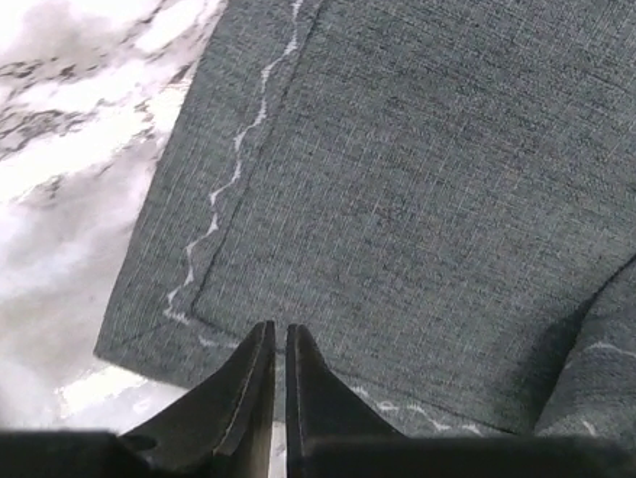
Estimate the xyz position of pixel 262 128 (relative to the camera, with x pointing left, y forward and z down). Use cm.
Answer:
(1.8, 18.3, -3.5)

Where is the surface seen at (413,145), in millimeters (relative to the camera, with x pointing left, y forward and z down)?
(-31, 189, -30)

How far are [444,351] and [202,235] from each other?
0.314 feet

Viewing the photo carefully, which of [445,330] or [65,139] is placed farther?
[445,330]

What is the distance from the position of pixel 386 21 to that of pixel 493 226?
0.08m

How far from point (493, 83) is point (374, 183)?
0.05m

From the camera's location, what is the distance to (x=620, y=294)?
20.2cm

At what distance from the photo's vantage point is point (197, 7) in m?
0.17

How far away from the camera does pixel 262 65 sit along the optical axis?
7.06 inches

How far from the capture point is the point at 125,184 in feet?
0.60

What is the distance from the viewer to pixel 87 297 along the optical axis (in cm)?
19.0

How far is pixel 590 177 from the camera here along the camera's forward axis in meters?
0.20

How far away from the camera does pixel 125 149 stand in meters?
0.18

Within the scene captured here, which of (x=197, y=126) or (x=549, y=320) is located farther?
(x=549, y=320)

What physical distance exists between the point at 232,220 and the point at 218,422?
11.1 cm

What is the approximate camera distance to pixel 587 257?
0.664 feet

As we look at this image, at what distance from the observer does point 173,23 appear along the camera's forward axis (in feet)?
0.57

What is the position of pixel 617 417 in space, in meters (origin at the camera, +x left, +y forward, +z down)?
(-0.110, 0.205, 0.066)

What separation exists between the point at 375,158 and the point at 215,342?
84mm

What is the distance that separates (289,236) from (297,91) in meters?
0.05
